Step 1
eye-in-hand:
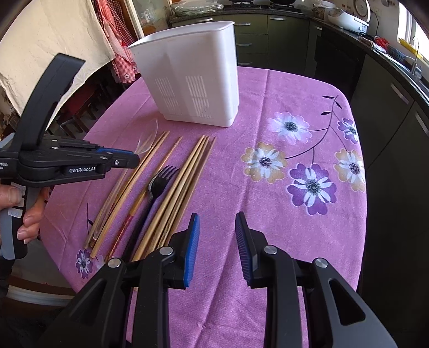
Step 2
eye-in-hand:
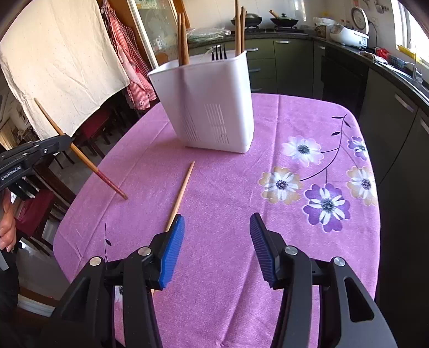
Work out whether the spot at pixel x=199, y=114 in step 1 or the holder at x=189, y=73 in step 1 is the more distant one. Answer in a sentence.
Between the spot at pixel x=199, y=114 in step 1 and the holder at x=189, y=73 in step 1, the one lying at greater depth is the spot at pixel x=199, y=114 in step 1.
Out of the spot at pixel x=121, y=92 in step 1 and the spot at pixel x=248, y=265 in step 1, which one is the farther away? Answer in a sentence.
Of the spot at pixel x=121, y=92 in step 1 and the spot at pixel x=248, y=265 in step 1, the one farther from the camera is the spot at pixel x=121, y=92 in step 1.
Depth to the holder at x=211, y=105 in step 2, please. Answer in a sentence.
The range from the camera to the holder at x=211, y=105 in step 2 is 22.0 cm.
